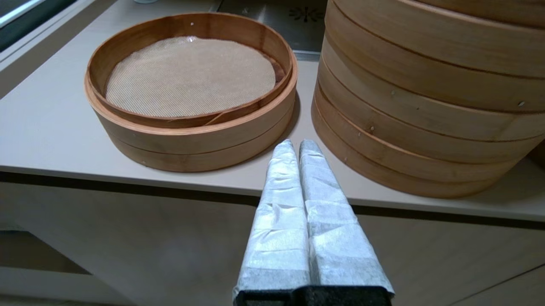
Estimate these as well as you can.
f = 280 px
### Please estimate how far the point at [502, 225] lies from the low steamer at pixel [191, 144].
36.6 centimetres.

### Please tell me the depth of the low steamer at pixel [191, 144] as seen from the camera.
28.4 centimetres.

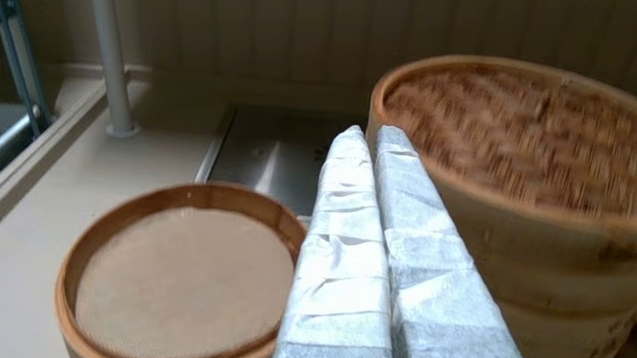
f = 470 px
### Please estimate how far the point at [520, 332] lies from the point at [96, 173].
57.4 centimetres.

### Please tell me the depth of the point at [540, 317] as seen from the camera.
32.1 centimetres.

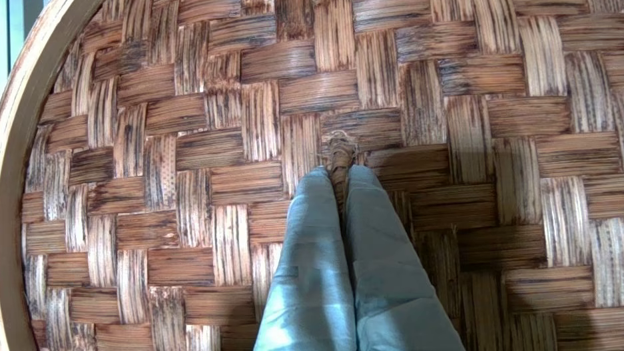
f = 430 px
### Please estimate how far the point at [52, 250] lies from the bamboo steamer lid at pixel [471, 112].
17.1 centimetres.

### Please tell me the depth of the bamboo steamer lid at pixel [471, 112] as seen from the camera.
15.0 centimetres.

